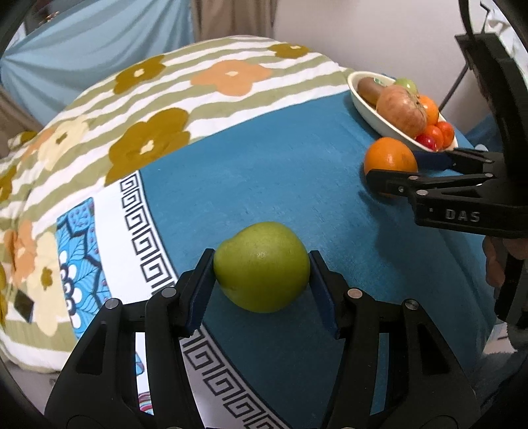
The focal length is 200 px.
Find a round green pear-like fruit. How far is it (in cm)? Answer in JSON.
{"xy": [261, 266], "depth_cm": 8.8}
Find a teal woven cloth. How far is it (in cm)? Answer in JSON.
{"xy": [280, 185], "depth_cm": 17.8}
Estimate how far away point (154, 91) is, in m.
0.568
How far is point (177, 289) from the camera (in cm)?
7.5
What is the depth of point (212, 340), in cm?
11.2
